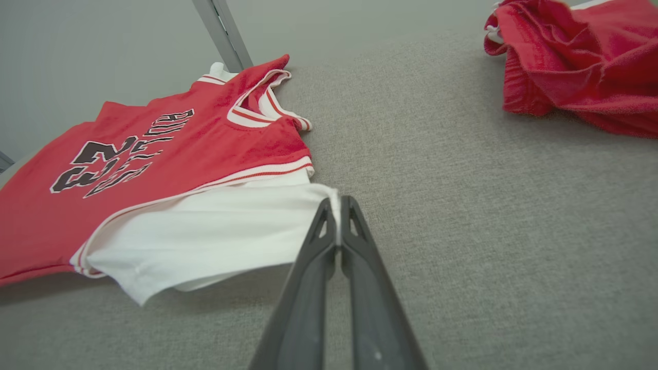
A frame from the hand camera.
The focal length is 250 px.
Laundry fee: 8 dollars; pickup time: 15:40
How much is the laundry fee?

The laundry fee is 8 dollars.

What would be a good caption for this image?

Robot gripper handling a red jersey

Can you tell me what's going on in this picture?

A dark two-fingered gripper is at the edge of a red and white sports jersey lying on a grey surface, with another bunched-up red garment nearby.

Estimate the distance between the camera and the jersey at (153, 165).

roughly 22.5 centimeters

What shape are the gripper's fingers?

They are long and taper to narrow tips.

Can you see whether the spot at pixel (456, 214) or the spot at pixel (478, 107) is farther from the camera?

the spot at pixel (478, 107)

